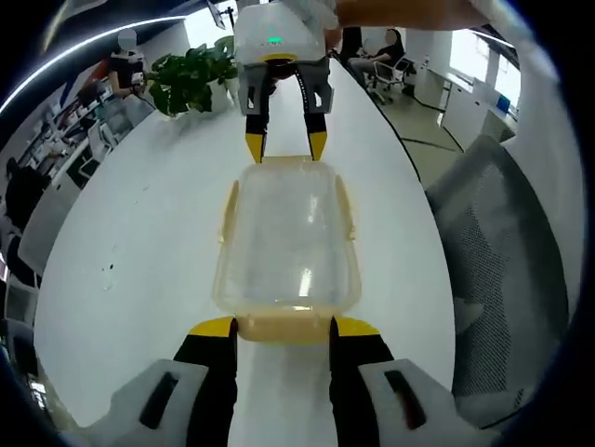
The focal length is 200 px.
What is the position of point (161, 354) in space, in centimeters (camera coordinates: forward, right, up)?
(18.2, -18.1, -17.7)

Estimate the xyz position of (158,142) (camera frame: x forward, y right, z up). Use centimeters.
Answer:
(53.2, -47.4, 29.4)

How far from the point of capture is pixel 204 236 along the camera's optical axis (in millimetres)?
286

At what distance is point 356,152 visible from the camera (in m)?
0.374

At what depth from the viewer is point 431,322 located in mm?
183

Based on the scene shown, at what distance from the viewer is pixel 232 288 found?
175 millimetres

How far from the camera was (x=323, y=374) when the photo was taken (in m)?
0.169

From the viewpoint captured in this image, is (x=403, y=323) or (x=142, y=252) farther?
(x=142, y=252)

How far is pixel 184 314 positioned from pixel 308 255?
188 mm

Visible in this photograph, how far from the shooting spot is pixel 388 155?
366mm

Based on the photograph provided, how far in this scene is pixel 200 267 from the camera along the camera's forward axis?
25.6 centimetres

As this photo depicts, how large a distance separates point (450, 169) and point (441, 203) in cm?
6.5

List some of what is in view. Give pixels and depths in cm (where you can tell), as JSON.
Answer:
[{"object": "white desk", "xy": [139, 233], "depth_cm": 30.5}, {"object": "grey mesh chair", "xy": [502, 242]}, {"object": "potted plant", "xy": [191, 74], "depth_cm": 38.7}, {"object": "clear container", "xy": [288, 237]}]

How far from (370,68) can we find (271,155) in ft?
9.228

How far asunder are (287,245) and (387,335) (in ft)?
0.525

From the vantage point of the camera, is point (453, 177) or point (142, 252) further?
point (142, 252)

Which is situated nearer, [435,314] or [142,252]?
[435,314]

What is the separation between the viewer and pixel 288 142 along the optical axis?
410 millimetres
